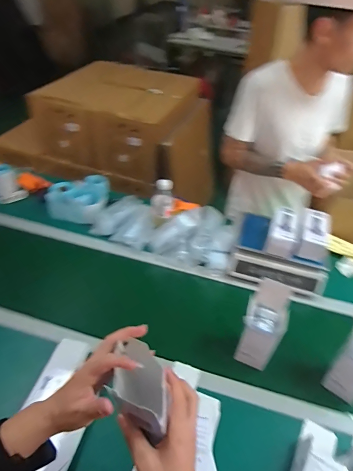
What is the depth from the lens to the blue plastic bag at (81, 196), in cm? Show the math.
Edge pixels: (44, 198), (108, 198)
Real span across the line of sight ≈ 24.5 cm
Apparent span = 108 − 44 = 64 px
Focal length ≈ 330 px
Depth = focal length × real span ÷ apparent span = 330 × 24.5 ÷ 64 = 126.3 cm
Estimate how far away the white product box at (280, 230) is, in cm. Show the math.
Edge pixels: (289, 209), (276, 257)
Real span across the line of sight ≈ 15.2 cm
Apparent span = √((289 − 276)² + (257 − 209)²) = 50 px
Depth = focal length × real span ÷ apparent span = 330 × 15.2 ÷ 50 = 100.3 cm
